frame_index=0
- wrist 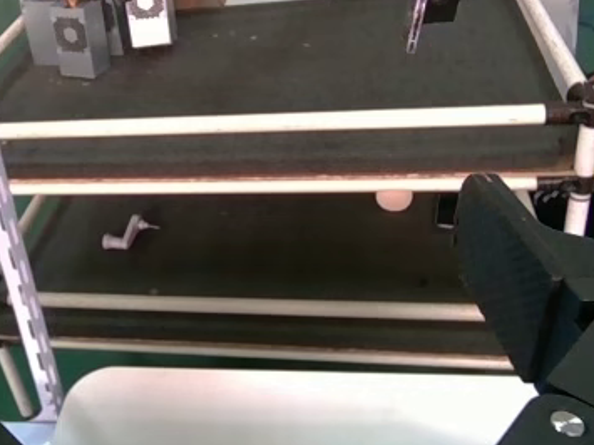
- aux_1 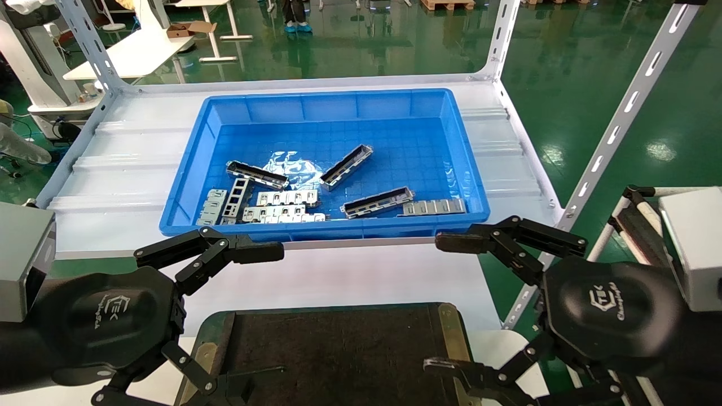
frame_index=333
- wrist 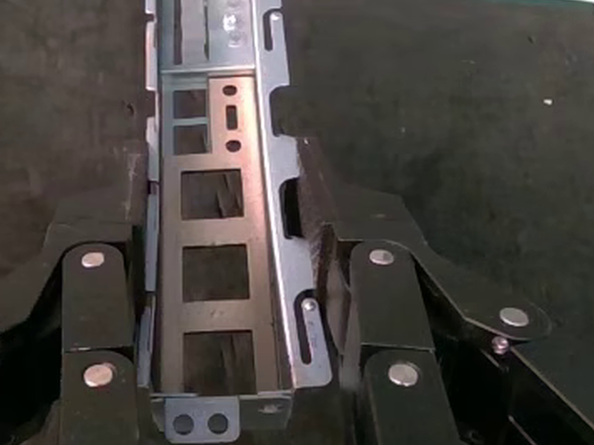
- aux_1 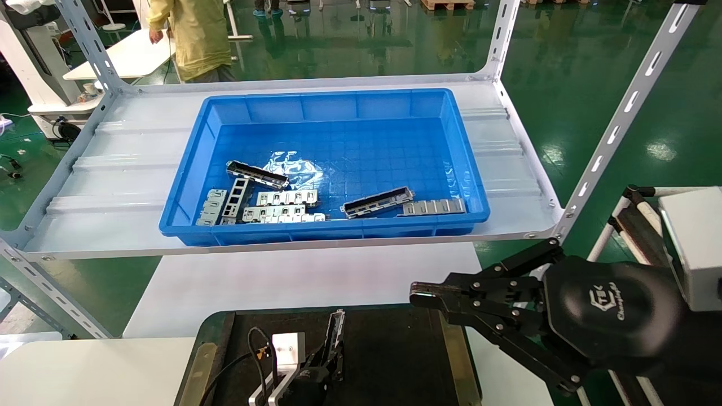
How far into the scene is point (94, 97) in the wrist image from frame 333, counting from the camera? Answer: 0.208 m.
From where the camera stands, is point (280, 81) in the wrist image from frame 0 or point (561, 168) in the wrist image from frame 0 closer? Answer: Point (561, 168) in the wrist image from frame 0.
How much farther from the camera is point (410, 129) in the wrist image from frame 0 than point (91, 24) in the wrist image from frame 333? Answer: 0.914 m.
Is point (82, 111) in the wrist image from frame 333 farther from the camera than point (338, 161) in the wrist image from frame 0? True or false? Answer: False.
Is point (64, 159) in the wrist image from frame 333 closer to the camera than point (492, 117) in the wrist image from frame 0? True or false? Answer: True.
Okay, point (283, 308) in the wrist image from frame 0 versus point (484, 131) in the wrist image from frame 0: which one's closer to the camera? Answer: Point (484, 131) in the wrist image from frame 0.
